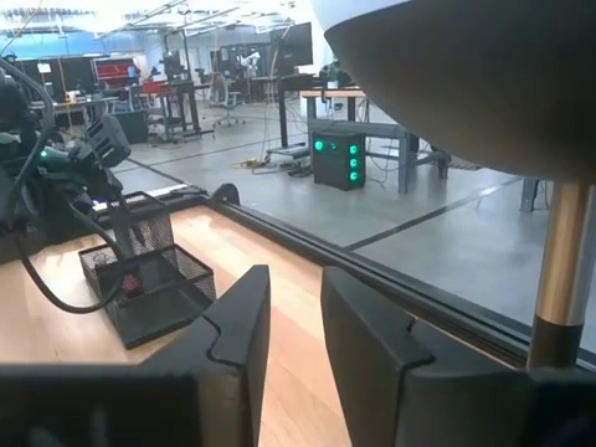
* **the spot at pixel (9, 171) camera distance:** 1ft
* **larger camera distance the spot at pixel (229, 62) or the spot at pixel (508, 292):** the spot at pixel (229, 62)
* **d(the spot at pixel (479, 232), the spot at pixel (508, 292)):** 2ft
* **3D distance between the spot at pixel (93, 188) and the spot at pixel (229, 62):** 16ft
* **the spot at pixel (448, 188) to the spot at pixel (139, 245) straight line:** 11ft
* **the spot at pixel (139, 245) vs the spot at pixel (479, 232) closest:** the spot at pixel (139, 245)
